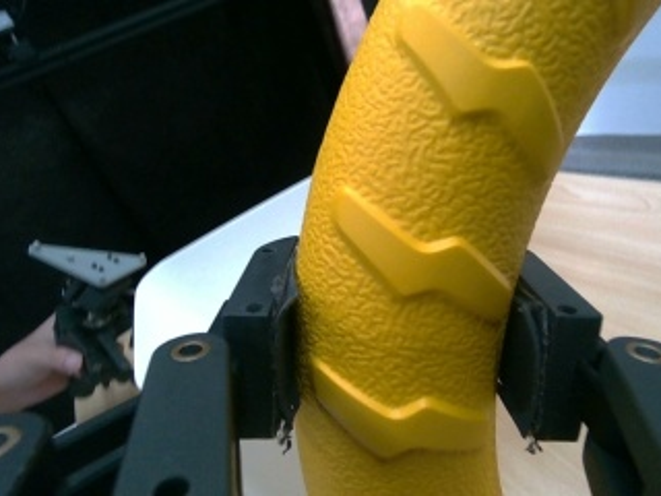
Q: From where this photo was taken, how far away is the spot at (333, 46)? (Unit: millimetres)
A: Its depth is about 1427 millimetres.
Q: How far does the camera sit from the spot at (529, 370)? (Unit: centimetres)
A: Its depth is about 7.0 centimetres.
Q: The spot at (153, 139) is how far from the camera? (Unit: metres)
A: About 1.213 metres.
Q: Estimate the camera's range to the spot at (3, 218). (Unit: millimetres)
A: Close to 1081 millimetres.
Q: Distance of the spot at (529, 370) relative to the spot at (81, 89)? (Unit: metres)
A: About 1.264 metres, straight-line.
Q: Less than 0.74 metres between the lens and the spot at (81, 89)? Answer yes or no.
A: No
